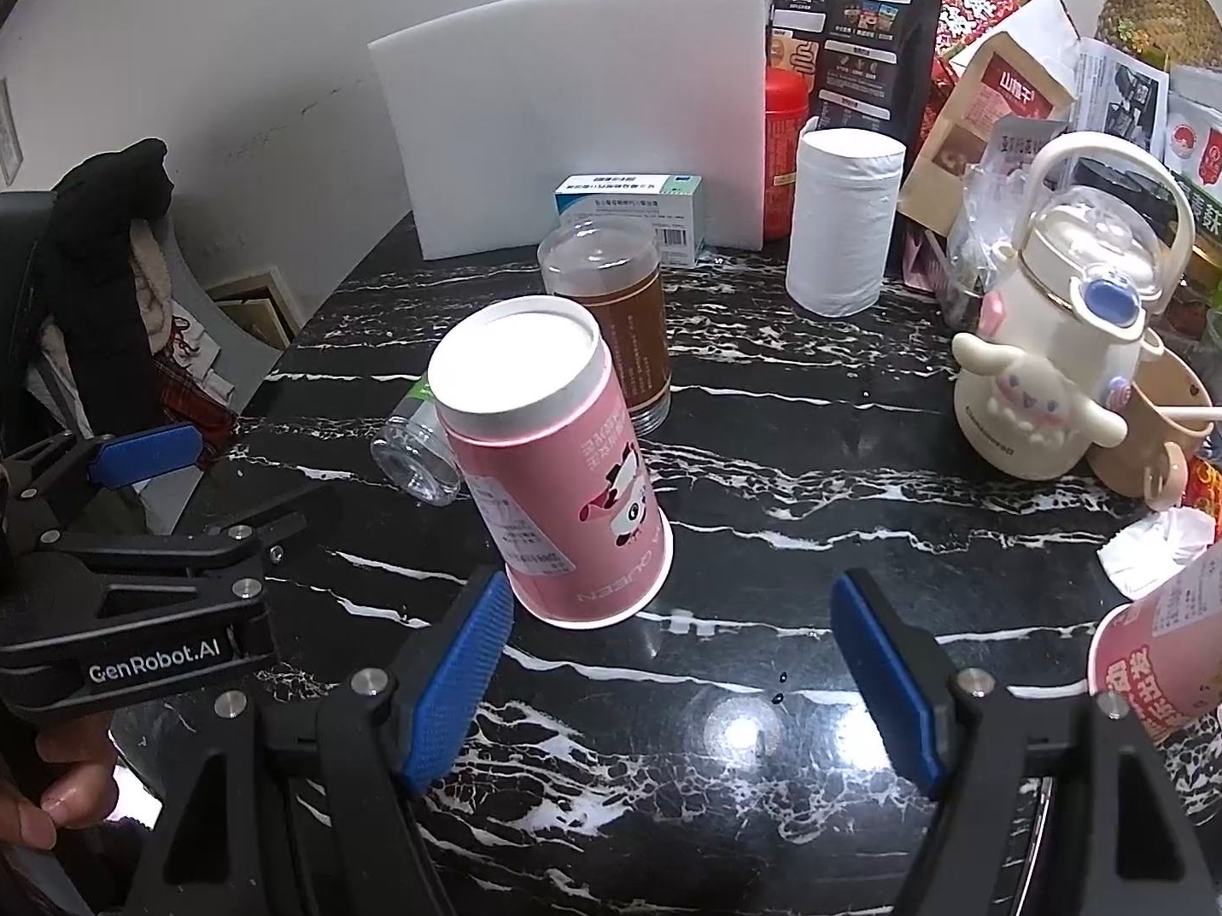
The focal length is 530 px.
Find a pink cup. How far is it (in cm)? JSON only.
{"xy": [551, 458], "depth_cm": 16.3}
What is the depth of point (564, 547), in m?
0.194
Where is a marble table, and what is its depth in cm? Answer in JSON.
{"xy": [760, 748], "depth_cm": 19.7}
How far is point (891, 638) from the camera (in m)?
0.089
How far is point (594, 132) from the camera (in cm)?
39.2
